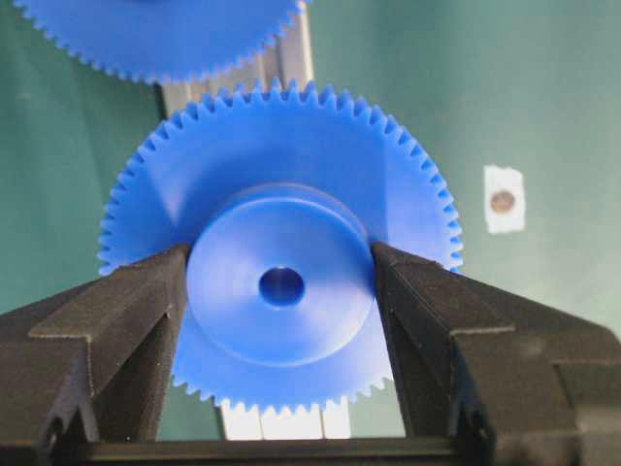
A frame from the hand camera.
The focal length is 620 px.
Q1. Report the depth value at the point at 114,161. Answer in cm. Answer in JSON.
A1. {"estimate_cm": 29.3}

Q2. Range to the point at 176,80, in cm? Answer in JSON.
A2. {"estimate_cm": 22.6}

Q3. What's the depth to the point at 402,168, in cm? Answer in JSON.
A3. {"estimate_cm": 16.2}

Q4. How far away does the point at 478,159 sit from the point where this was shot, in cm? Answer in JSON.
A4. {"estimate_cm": 28.8}

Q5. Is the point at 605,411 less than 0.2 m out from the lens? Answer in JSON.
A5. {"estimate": true}

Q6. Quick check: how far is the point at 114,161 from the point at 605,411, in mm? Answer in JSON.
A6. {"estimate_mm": 258}

